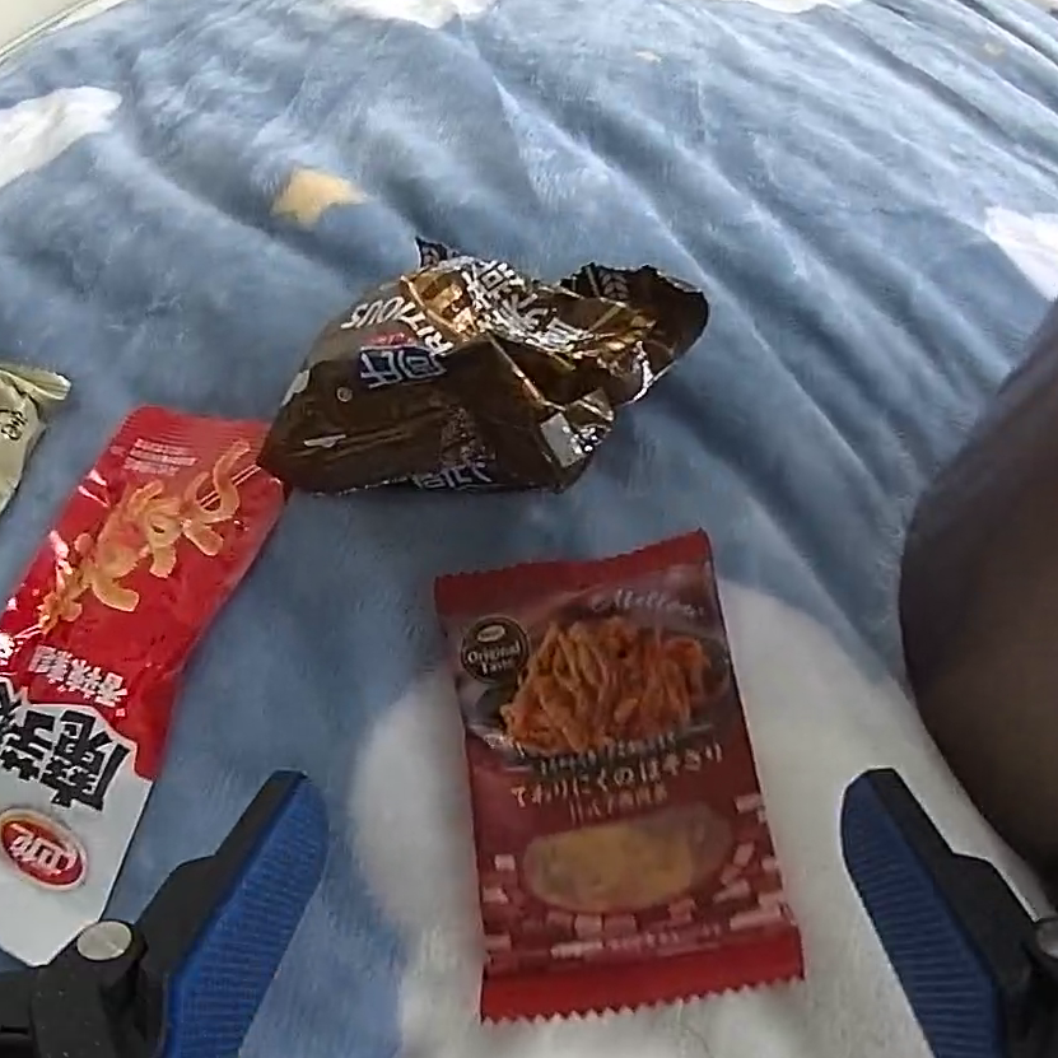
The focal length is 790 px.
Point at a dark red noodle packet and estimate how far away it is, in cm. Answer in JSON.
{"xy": [620, 773], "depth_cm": 13.6}
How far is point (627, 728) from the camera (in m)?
0.139
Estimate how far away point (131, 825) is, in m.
0.133
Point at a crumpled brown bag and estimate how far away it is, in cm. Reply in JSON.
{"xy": [479, 390], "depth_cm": 15.0}
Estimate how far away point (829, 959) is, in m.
0.123
